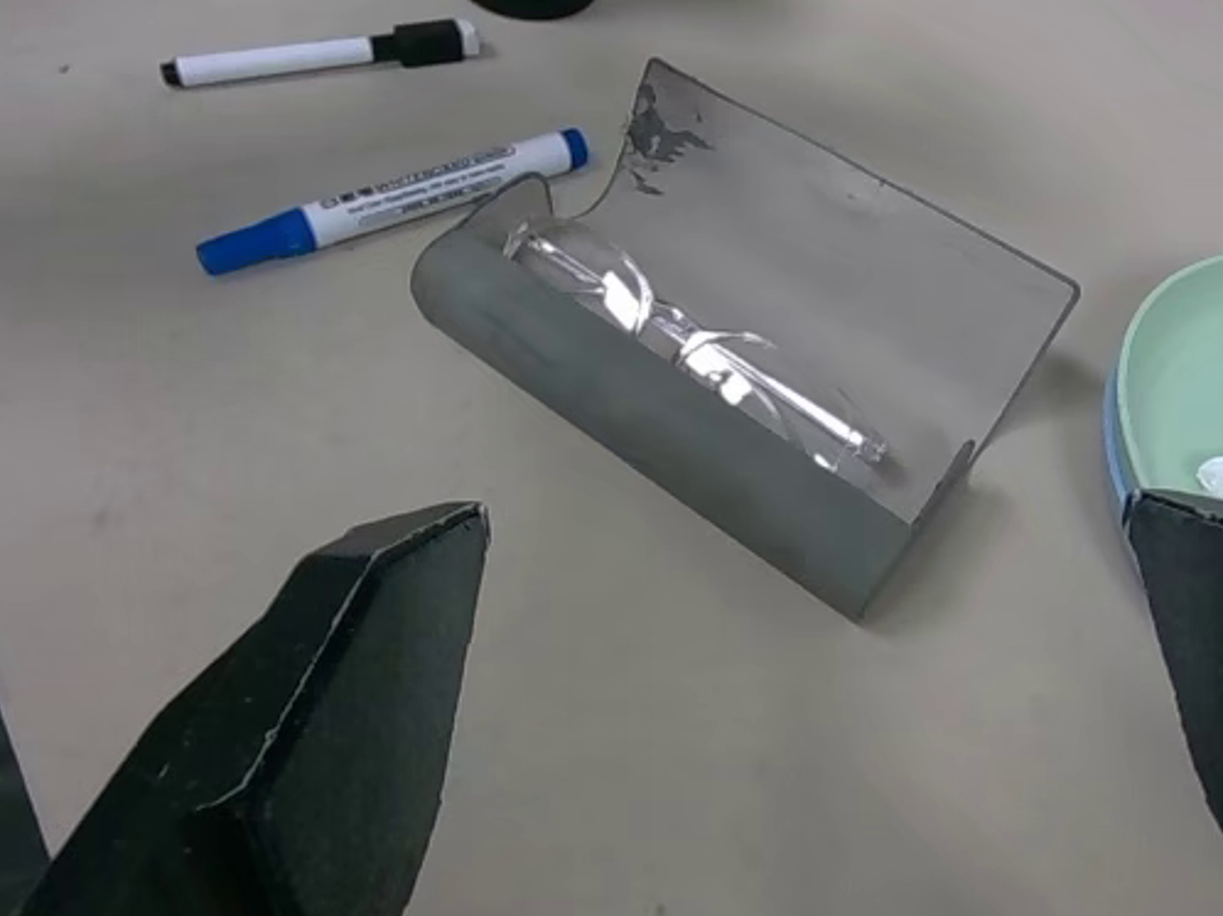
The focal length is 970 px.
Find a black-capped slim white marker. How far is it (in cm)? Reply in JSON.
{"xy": [421, 45], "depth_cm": 31.5}
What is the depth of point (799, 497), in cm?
22.2
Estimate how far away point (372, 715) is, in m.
0.072
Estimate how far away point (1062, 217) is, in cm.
31.8
